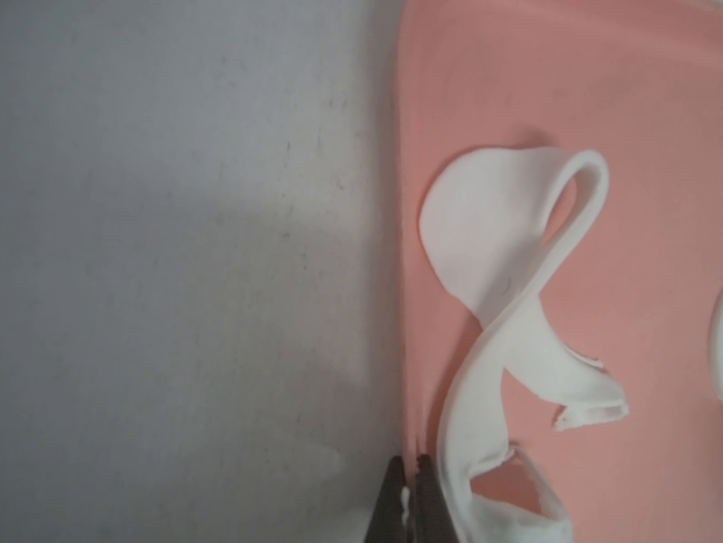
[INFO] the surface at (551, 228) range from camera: 9.9 cm
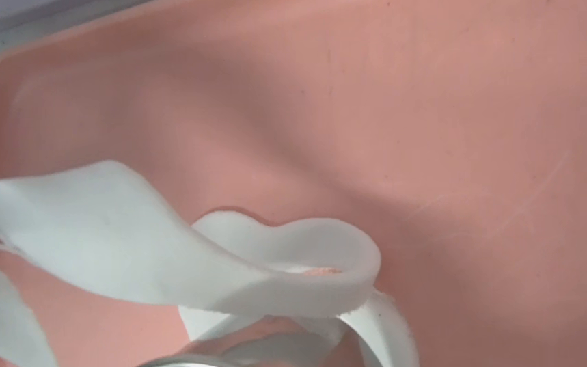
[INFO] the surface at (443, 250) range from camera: 11.3 cm
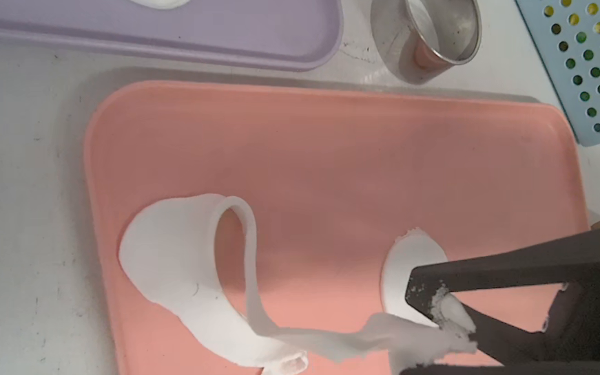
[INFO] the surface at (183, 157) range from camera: 23.7 cm
